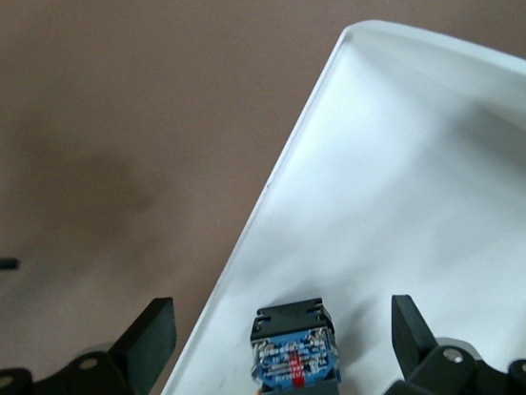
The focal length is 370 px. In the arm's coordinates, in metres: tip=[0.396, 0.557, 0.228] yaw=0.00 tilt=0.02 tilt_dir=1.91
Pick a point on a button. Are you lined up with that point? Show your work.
Button: at (293, 349)
Going straight down, the gripper lands at: (287, 270)
Gap right in the image: about 0.004 m
Gap up in the image: about -0.026 m
Image right, in the arm's axes = (cos(yaw), sin(yaw)) = (cos(0.00), sin(0.00)) = (1.000, 0.000)
Image up, in the arm's axes = (-sin(yaw), cos(yaw)) = (0.000, 1.000)
Move = gap right * image right + gap up * image up = 0.004 * (1.000, 0.000) + (-0.026) * (0.000, 1.000) = (0.004, -0.026) m
New position = tip + move = (0.396, 0.557) + (0.004, -0.026) = (0.400, 0.531) m
Length of the move = sqrt(0.004^2 + (-0.026)^2) = 0.026 m
Lined up (within 0.02 m)? 0.026 >= 0.02, so no
